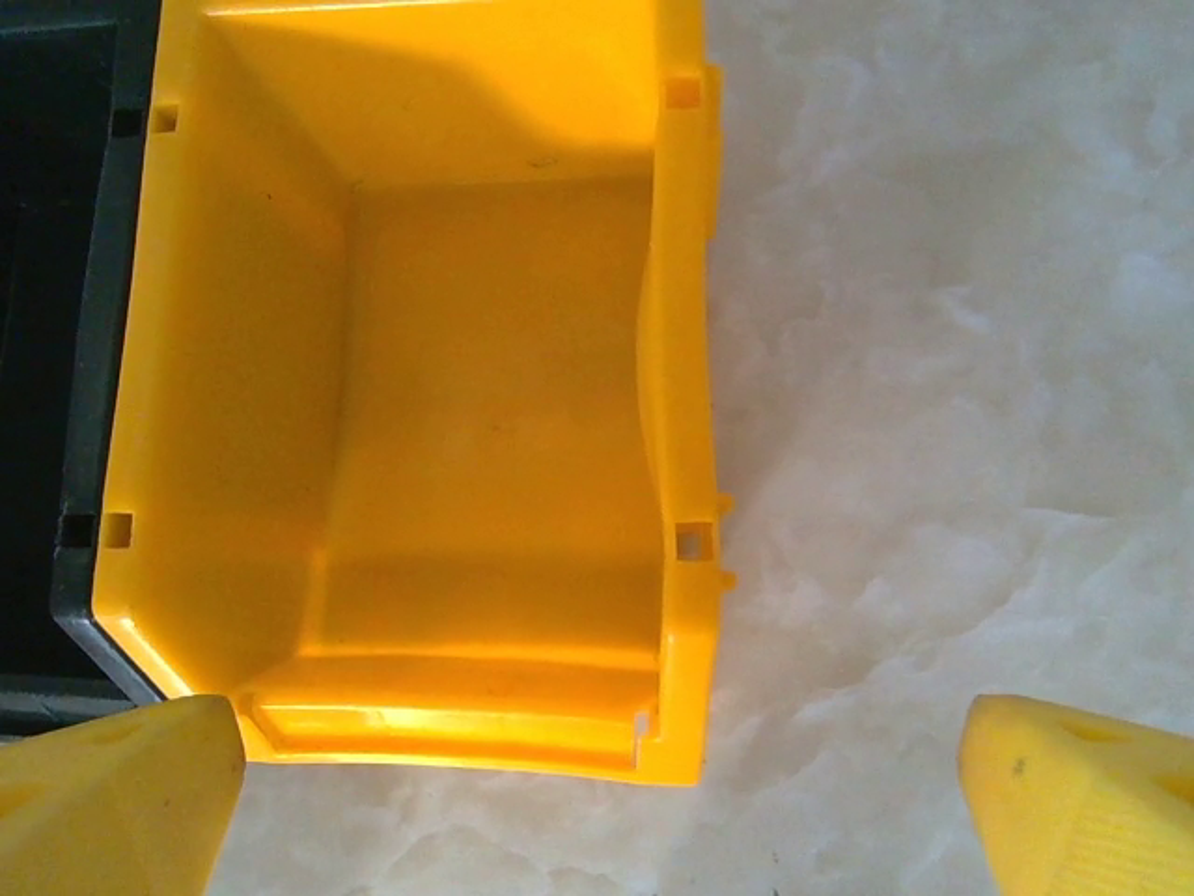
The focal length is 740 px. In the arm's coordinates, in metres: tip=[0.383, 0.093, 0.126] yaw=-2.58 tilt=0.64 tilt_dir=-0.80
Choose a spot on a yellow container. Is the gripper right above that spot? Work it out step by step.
Yellow container: pixel (485, 374)
Going straight down, the gripper lands at: (652, 663)
Offset right in the picture ~ -0.051 m
Offset up in the picture ~ 0.081 m
Picture right, in the arm's axes = (cos(yaw), sin(yaw)) = (cos(-2.58), sin(-2.58)) = (-0.846, -0.533)
Picture up, in the arm's axes = (-sin(yaw), cos(yaw)) = (0.533, -0.846)
Move = offset right * picture right + offset up * picture up = -0.051 * (-0.846, -0.533) + 0.081 * (0.533, -0.846) = (0.086, -0.041) m
Target = tip + move = (0.383, 0.093) + (0.086, -0.041) = (0.469, 0.052) m
Distance to move = sqrt(0.086**2 + (-0.041)**2) = 0.095 m
Lined up (within 0.02 m)? 0.095 >= 0.02, so no
